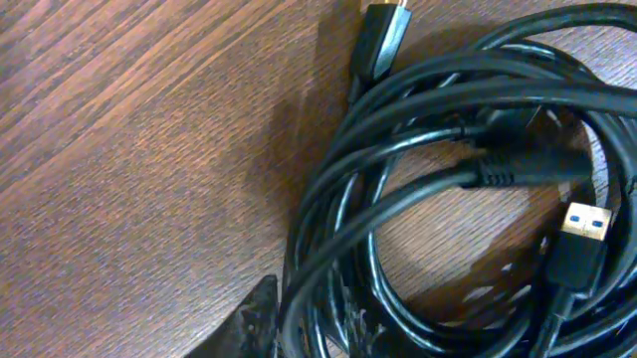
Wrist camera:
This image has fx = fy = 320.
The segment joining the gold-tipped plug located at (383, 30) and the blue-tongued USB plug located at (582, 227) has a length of 93 millimetres.
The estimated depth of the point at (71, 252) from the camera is 111 millimetres.
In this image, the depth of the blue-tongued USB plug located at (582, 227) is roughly 108 millimetres.
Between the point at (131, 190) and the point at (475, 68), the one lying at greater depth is the point at (131, 190).
